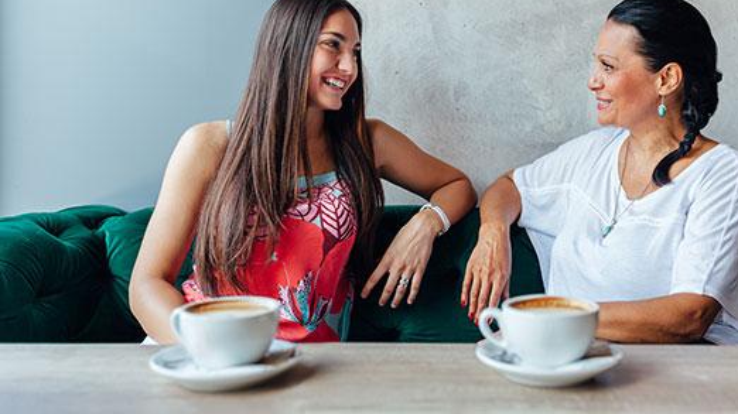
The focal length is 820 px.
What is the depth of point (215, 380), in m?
0.824
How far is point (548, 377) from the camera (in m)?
0.840
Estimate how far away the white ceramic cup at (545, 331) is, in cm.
84.5
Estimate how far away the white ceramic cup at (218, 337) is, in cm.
83.1
